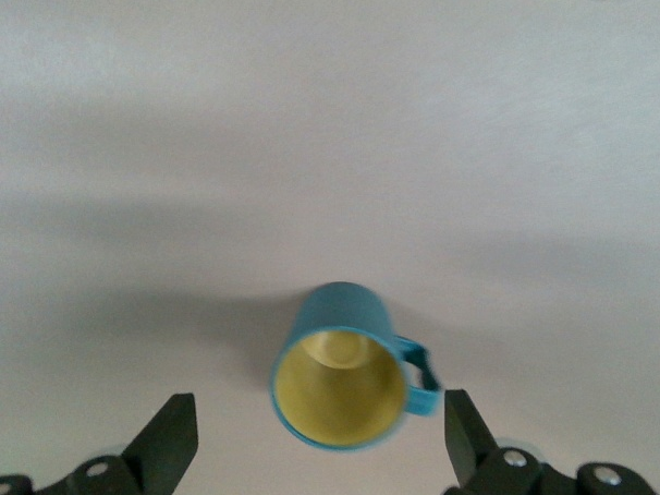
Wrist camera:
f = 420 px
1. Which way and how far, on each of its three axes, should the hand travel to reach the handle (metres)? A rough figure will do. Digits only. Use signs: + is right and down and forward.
[0.06, 0.05, 0.09]
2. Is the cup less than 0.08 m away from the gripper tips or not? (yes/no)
no
